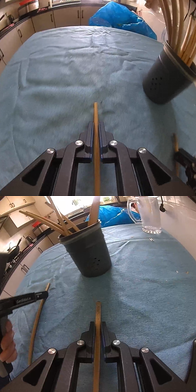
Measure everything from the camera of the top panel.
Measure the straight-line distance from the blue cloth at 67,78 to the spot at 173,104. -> 23.3cm
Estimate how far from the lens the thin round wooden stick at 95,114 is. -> 12.9cm
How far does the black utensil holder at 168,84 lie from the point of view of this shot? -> 11.0cm
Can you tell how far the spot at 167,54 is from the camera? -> 9.1cm
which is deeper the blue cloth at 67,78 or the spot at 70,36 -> the spot at 70,36
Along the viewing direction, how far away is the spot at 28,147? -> 9.6cm
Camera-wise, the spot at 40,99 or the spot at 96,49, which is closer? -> the spot at 40,99
